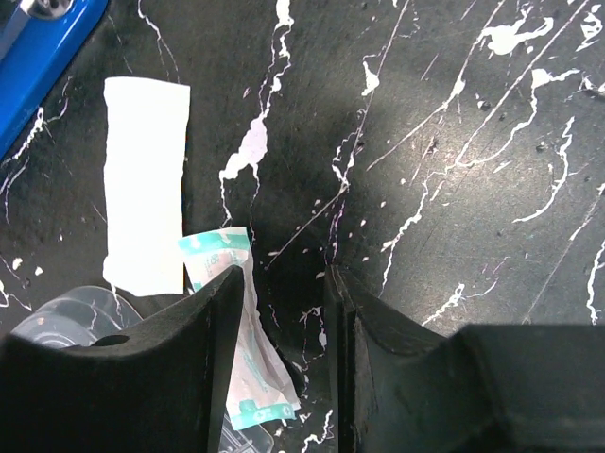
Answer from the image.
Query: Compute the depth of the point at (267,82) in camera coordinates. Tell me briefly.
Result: The depth is 5.5 inches.
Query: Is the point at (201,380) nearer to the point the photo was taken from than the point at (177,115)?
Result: yes
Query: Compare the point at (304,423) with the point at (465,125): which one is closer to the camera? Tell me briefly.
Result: Going with the point at (465,125).
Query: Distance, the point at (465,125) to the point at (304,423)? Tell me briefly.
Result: I get 5.7 inches.
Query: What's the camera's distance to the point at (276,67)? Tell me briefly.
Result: It's roughly 5.5 inches from the lens.
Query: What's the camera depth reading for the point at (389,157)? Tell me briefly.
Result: I'd estimate 5.5 inches.
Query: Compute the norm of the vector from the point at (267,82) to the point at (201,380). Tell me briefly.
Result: Just about 4.2 inches.
